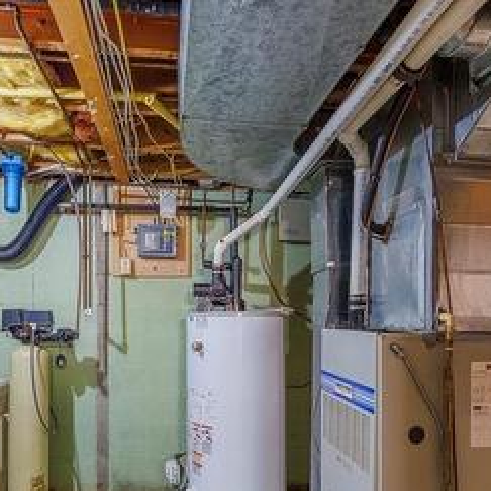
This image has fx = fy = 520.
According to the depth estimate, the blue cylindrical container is 2.58 metres from the camera.
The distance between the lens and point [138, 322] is 2.92 metres.
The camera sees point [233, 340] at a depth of 2.29 metres.
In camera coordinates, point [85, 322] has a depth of 2.89 metres.
